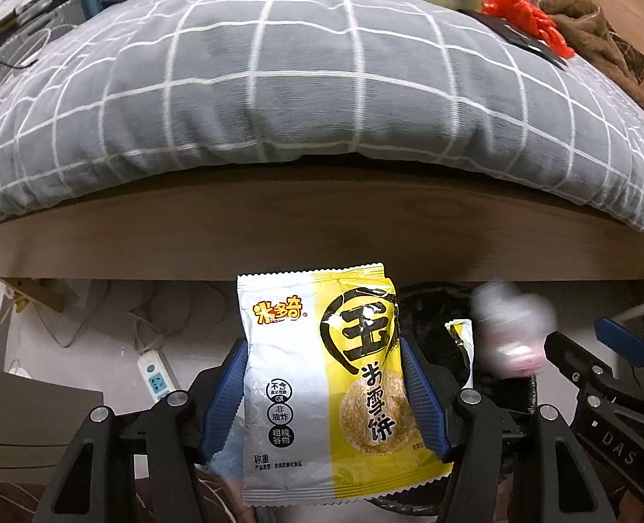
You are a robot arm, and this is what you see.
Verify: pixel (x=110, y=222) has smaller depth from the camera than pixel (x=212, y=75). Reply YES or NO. NO
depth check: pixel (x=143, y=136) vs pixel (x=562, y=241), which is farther Pixel (x=562, y=241) is deeper.
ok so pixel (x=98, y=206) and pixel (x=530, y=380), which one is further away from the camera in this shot pixel (x=530, y=380)
